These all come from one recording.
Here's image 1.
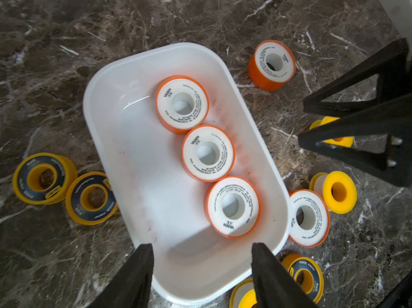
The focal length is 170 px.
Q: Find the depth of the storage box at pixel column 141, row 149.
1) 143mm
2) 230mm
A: 2)
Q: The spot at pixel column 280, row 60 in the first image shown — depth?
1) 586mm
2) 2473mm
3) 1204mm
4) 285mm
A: 4)
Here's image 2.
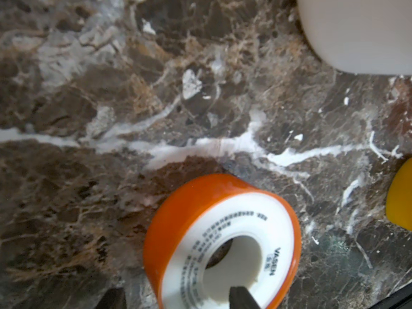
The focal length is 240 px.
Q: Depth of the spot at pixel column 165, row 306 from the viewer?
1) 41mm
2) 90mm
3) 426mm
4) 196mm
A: 2)
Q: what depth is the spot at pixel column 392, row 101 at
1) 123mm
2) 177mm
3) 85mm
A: 2)
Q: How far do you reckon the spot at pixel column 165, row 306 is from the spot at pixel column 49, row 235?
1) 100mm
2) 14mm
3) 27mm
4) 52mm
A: 4)
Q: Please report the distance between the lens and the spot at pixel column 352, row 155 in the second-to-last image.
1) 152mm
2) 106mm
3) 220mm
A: 1)
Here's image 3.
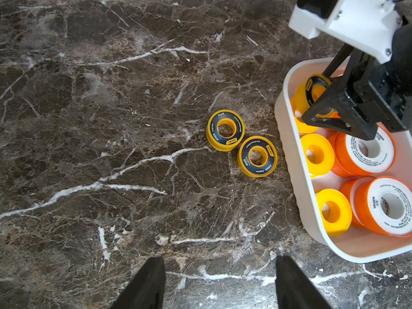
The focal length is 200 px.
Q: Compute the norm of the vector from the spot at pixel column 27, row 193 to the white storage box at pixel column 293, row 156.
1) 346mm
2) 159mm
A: 1)
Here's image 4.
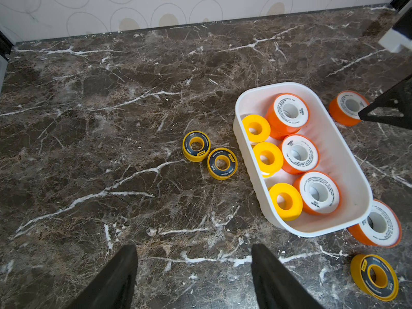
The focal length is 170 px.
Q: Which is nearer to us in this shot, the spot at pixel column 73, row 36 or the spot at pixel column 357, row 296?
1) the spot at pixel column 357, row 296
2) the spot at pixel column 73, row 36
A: 1)
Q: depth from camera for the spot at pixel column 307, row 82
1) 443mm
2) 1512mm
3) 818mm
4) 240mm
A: 1)
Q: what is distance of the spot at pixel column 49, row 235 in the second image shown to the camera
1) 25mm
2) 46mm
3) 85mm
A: 3)
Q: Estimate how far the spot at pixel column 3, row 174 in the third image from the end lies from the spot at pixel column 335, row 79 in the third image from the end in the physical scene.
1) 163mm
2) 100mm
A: 1)
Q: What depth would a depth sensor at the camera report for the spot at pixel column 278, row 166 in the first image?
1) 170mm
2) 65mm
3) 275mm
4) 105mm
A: 3)
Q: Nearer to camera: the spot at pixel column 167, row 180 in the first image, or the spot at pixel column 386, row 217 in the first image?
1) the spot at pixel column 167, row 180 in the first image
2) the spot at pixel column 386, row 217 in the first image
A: 1)
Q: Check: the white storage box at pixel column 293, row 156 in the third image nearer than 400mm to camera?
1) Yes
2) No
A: 1)
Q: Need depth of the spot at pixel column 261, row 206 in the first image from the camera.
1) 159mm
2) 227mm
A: 2)
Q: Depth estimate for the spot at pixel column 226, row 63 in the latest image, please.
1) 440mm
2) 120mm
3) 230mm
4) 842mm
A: 1)
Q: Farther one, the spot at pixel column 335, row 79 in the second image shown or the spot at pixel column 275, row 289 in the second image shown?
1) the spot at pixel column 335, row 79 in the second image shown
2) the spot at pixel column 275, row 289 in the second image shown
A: 1)
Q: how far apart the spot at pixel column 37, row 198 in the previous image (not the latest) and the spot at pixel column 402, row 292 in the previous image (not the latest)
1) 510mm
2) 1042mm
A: 1)
